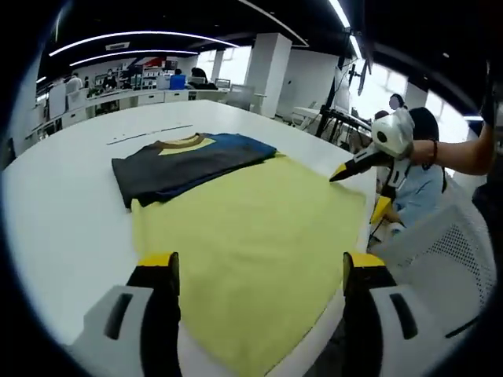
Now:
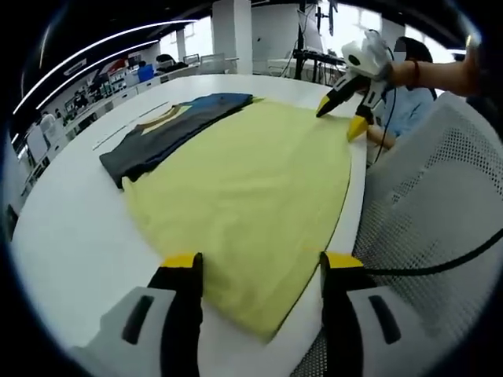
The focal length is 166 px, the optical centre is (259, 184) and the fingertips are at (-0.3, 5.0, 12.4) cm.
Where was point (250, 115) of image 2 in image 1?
[271, 171]
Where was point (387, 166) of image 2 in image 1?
[387, 250]
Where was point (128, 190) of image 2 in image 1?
[136, 214]
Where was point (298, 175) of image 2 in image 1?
[305, 252]
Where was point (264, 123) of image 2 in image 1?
[283, 186]
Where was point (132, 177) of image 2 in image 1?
[142, 202]
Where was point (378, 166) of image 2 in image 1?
[379, 248]
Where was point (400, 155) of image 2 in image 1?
[403, 243]
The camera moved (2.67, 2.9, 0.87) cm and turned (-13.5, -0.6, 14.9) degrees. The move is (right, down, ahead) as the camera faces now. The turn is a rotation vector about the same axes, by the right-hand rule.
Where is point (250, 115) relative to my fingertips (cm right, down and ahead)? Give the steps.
In image 1: (271, 171)
Lens distortion: too large to triangulate
Depth by eye ≈ 30.1 cm
Right of the camera ≈ -1.7 cm
Down from the camera ≈ -13.2 cm
From the fingertips = (right, down, depth) - fingertips = (-1.7, -13.2, 30.1) - (-0.3, 5.0, 12.4) = (-1.4, -18.2, 17.7) cm
Between the fingers? no
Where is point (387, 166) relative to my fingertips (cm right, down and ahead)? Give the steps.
In image 1: (387, 250)
Lens distortion: too large to triangulate
Depth by eye ≈ 16.0 cm
Right of the camera ≈ 16.0 cm
Down from the camera ≈ -2.2 cm
From the fingertips = (right, down, depth) - fingertips = (16.0, -2.2, 16.0) - (-0.3, 5.0, 12.4) = (16.3, -7.2, 3.6) cm
Between the fingers? no
